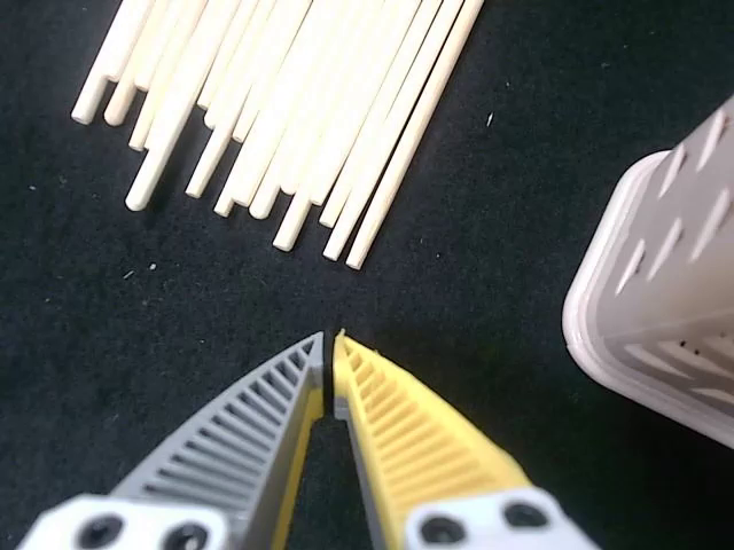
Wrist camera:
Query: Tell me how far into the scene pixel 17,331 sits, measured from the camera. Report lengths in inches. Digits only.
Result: 6.2
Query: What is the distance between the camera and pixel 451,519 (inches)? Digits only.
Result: 2.9
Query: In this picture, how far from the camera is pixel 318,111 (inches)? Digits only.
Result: 6.5
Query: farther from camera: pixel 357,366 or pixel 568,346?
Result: pixel 568,346
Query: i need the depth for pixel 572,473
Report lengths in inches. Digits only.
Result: 5.5
